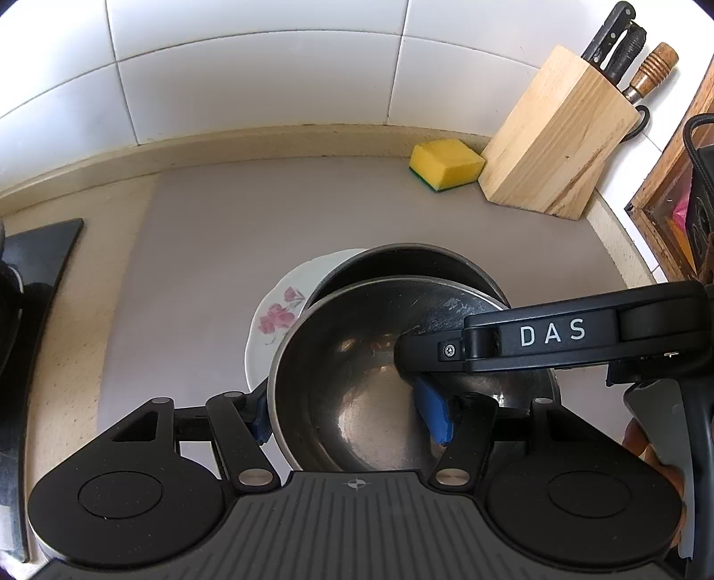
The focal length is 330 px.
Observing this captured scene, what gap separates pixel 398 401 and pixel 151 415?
0.102 metres

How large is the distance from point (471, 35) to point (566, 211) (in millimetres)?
259

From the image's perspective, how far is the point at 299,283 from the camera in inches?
10.34

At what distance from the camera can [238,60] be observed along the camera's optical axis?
274mm

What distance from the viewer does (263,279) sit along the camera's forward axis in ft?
0.928

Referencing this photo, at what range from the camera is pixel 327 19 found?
25.1cm

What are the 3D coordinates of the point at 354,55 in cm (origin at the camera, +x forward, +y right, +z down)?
(29.3, -0.2, -27.2)

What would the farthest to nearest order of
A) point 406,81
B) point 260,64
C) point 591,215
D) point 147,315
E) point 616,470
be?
point 591,215 → point 406,81 → point 260,64 → point 147,315 → point 616,470

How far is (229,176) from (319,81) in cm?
15.3

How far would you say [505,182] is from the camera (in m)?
0.346

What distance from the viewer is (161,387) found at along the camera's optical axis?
0.222 m

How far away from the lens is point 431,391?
119 mm

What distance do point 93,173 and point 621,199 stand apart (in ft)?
2.381

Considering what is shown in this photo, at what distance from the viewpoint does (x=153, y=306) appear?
0.257 metres

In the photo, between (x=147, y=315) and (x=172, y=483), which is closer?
(x=172, y=483)

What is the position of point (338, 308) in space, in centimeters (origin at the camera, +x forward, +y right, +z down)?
(14.1, -0.8, 0.2)

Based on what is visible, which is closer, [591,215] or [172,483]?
[172,483]

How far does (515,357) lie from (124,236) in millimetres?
376

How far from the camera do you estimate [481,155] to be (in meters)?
0.388

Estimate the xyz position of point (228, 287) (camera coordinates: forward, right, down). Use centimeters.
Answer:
(27.6, -11.1, -1.3)

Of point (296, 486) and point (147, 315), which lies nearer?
point (296, 486)

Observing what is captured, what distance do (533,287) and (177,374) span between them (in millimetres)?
341

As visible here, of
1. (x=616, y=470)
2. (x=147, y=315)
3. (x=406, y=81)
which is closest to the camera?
(x=616, y=470)
